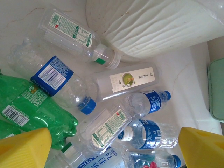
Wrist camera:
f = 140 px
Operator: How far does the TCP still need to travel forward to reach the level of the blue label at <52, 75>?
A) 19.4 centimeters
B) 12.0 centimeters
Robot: B) 12.0 centimeters
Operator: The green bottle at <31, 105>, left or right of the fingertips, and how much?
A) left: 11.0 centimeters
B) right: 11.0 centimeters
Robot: A) left: 11.0 centimeters
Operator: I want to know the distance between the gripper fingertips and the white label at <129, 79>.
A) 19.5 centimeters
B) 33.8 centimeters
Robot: A) 19.5 centimeters
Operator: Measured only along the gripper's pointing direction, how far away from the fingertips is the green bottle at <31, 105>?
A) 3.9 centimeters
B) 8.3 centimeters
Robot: B) 8.3 centimeters
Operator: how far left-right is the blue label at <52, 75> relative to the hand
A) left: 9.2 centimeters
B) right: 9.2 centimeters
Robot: A) left: 9.2 centimeters
